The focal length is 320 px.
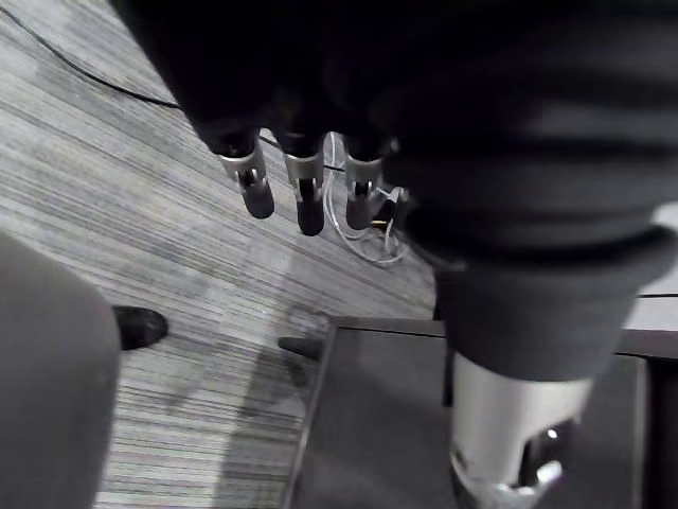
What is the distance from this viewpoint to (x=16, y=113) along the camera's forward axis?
43.5 cm

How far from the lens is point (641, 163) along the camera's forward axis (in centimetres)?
4.9

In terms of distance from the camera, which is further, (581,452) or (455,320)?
(581,452)

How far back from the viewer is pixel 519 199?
5.5 centimetres

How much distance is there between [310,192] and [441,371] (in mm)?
239

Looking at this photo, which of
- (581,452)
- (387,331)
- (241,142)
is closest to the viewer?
(241,142)

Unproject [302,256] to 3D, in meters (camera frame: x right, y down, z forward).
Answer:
(-0.095, -0.020, 0.665)

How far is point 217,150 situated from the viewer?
0.117 meters

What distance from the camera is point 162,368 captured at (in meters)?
0.517

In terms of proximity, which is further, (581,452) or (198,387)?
(198,387)

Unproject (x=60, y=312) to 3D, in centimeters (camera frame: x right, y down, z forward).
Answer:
(-16.9, 2.7, 18.9)

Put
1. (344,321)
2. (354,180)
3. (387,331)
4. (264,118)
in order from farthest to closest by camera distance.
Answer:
(344,321)
(387,331)
(354,180)
(264,118)

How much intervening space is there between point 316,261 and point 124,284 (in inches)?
13.20

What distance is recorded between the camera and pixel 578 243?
0.198 ft

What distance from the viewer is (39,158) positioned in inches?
17.66

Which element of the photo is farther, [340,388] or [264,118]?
[340,388]

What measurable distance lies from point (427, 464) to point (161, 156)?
576 mm

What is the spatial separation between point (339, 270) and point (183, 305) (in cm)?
31.3

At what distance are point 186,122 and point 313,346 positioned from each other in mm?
458

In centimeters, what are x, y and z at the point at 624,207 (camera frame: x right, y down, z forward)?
(4.6, -1.0, 5.3)

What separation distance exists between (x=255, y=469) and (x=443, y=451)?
0.444 meters

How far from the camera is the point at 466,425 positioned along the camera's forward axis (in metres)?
0.102

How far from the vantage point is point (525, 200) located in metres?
0.054
